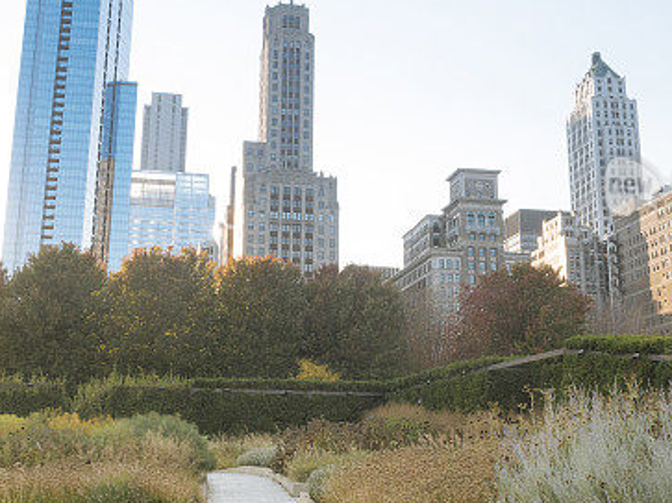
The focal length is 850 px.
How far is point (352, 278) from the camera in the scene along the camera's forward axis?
37042 mm

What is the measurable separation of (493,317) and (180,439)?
985 inches

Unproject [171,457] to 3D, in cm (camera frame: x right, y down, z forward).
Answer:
(-269, 334, 1391)

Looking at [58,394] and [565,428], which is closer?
[565,428]

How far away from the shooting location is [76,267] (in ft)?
96.2

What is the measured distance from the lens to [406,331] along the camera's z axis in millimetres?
43638

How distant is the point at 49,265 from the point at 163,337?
4743mm

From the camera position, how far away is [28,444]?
13.0m

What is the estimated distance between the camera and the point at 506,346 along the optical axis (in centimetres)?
3953

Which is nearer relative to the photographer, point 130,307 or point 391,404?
point 391,404

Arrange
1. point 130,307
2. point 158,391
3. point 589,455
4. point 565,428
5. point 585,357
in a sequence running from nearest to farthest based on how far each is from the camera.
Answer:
point 589,455 < point 565,428 < point 585,357 < point 158,391 < point 130,307

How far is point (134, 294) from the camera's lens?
31050 millimetres

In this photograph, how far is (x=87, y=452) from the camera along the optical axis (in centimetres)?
1312

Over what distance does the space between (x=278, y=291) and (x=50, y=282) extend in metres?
9.13

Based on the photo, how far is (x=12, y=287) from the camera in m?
29.5

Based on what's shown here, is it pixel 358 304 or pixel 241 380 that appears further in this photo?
pixel 358 304

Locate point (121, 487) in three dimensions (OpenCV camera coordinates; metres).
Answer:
(-2.52, 2.75, 9.98)

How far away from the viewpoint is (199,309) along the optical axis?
31208 mm

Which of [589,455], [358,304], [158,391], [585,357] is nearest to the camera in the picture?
[589,455]

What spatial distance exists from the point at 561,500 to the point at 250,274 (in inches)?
1089

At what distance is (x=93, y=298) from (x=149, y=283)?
3595 millimetres

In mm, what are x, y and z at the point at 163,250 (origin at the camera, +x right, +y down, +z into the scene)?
(-7595, -26, 36931)

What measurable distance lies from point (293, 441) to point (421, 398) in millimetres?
5905
